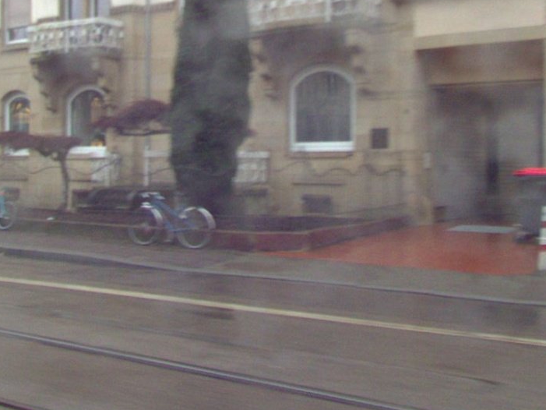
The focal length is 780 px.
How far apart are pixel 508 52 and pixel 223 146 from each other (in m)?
7.24

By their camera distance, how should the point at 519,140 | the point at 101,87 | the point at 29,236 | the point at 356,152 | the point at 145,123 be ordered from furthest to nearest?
1. the point at 519,140
2. the point at 101,87
3. the point at 356,152
4. the point at 145,123
5. the point at 29,236

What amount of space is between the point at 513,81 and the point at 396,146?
285cm

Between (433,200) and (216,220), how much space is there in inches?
243

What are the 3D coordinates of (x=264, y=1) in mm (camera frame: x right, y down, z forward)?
(-213, -4725, 18388)

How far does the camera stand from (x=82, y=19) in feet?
82.1

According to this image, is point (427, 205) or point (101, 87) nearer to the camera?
point (427, 205)

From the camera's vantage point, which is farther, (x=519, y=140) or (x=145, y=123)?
(x=519, y=140)

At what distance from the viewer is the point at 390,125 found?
58.6ft

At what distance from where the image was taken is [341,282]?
35.8 ft

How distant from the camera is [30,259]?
13.0m

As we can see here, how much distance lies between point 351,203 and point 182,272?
23.8 feet

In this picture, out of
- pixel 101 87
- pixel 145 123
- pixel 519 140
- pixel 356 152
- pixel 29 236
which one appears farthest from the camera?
pixel 519 140

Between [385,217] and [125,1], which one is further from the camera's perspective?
[125,1]

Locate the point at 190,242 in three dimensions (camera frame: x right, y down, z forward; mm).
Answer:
(-1481, 645, 13741)

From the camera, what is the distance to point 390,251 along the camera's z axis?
17916 mm

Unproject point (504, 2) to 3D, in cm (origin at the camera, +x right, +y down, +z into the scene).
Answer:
(479, -413, 1665)

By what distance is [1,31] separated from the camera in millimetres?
24937

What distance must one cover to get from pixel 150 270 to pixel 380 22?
8.85 m

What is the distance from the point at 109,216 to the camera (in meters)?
18.0

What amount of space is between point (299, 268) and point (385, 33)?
7743mm

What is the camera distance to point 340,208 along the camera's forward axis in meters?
18.5

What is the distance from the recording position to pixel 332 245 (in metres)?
14.1
